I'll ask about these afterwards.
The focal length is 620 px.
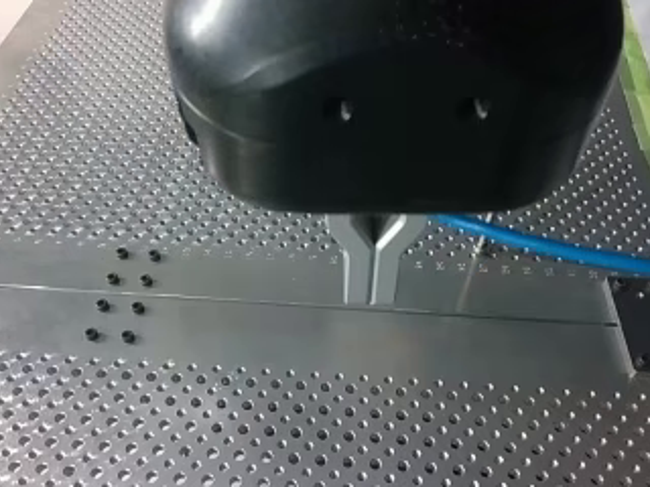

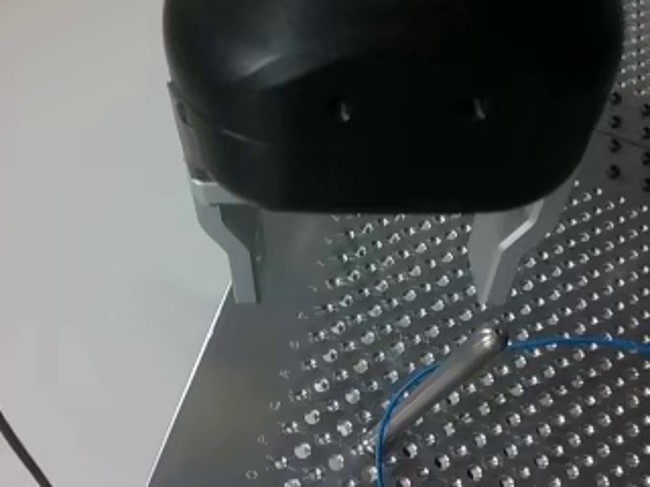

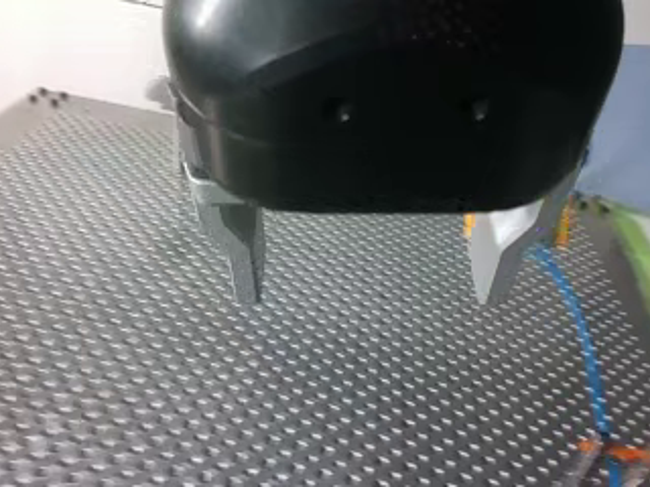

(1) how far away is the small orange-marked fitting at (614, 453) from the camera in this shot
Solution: 10.6 inches.
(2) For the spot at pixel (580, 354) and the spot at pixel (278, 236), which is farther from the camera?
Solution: The spot at pixel (278, 236).
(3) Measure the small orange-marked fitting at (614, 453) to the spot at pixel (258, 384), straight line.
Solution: 11.2 inches.
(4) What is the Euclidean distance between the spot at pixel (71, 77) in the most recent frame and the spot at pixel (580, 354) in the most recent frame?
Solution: 37.3 inches.
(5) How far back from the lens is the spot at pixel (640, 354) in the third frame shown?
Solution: 23.6 inches.
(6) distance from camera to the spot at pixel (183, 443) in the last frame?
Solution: 17.0 inches.
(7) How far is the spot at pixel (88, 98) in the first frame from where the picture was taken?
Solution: 29.1 inches.
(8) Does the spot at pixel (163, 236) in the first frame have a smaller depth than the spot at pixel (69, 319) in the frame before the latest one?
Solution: No.
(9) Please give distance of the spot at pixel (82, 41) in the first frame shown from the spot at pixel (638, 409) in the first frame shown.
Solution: 30.2 inches.
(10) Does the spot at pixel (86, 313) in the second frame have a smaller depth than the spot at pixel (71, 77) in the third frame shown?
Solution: Yes.
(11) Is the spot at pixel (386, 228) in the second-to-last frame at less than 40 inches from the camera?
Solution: Yes.
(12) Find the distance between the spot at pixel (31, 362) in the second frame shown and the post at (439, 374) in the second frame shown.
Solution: 8.9 inches.
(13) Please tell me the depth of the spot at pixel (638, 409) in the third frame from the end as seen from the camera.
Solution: 19.0 inches.
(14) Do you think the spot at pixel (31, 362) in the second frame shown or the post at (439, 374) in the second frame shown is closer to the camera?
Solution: The post at (439, 374) in the second frame shown.
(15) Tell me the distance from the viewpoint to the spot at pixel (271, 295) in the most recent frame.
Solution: 23.1 inches.
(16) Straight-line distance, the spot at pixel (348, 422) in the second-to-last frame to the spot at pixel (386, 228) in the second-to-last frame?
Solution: 5.6 inches.
